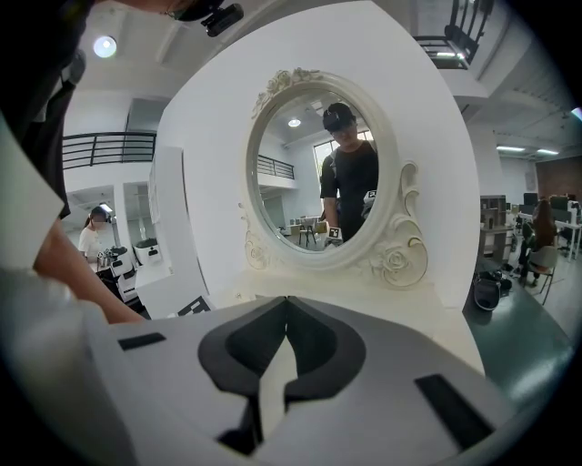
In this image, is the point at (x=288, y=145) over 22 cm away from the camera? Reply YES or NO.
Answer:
YES
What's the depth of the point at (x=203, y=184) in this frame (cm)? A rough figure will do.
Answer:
81 cm or so.
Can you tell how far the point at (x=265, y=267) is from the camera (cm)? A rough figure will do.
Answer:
About 57 cm.
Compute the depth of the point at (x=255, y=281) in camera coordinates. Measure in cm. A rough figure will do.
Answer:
Around 53 cm.
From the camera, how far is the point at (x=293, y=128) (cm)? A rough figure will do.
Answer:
Roughly 43 cm from the viewpoint.
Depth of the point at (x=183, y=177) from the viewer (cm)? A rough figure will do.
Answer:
It's 104 cm away.
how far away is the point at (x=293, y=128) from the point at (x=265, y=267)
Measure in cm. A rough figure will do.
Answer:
About 55 cm, straight-line.
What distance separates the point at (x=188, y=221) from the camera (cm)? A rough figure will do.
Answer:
It's 110 cm away.
